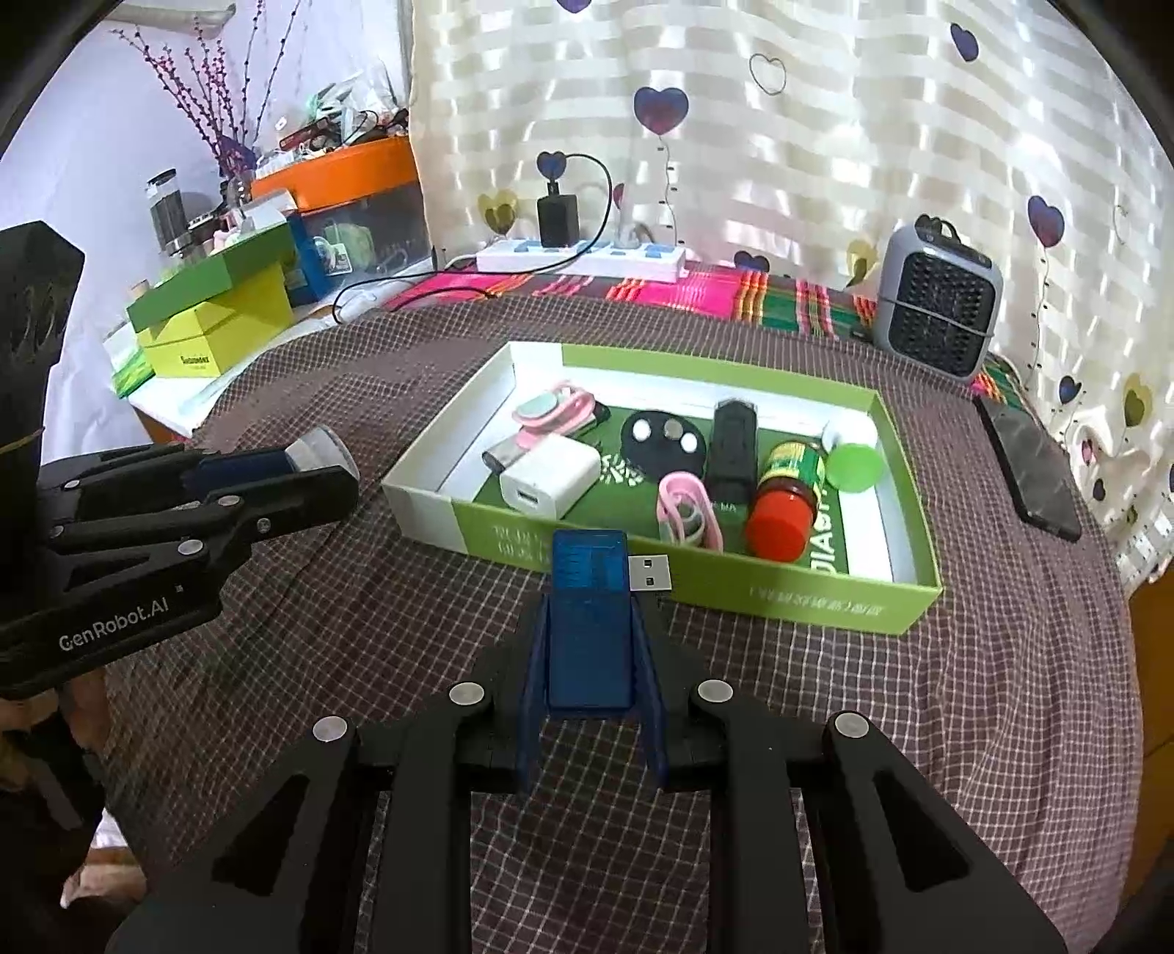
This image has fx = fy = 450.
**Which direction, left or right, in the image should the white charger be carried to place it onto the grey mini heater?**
right

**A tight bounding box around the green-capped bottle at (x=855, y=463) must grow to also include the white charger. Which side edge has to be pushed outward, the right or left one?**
left

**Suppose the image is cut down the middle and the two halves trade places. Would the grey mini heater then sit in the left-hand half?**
yes

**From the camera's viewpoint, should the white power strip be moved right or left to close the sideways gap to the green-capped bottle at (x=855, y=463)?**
right

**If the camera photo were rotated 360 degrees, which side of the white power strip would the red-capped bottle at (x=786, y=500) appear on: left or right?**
right

